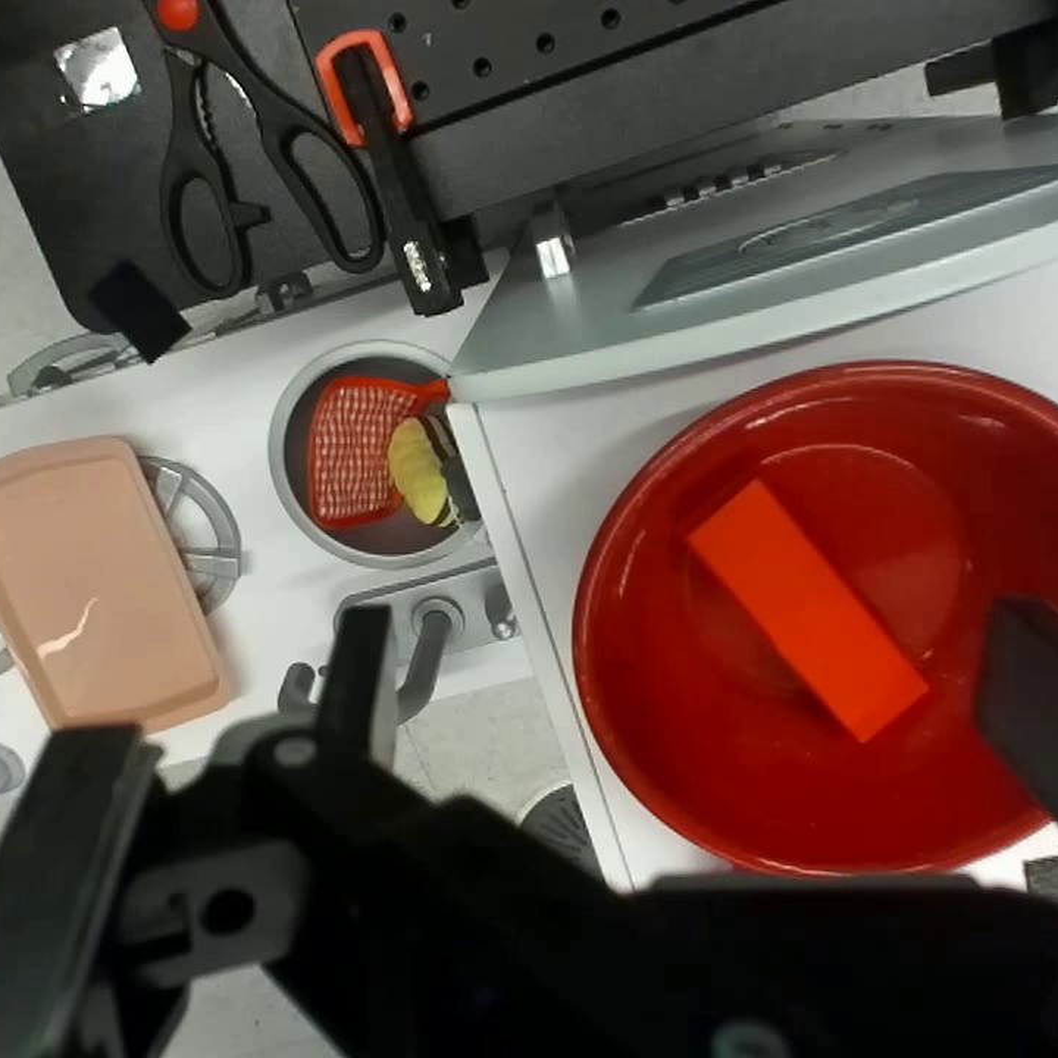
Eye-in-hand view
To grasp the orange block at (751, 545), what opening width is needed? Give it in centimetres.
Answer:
2.8 centimetres
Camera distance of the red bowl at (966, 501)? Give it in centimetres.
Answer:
33.0 centimetres
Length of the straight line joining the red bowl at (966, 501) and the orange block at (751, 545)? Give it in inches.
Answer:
2.7 inches
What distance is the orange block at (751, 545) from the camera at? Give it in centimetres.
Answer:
32.6 centimetres
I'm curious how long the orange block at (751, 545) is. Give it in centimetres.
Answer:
8.7 centimetres
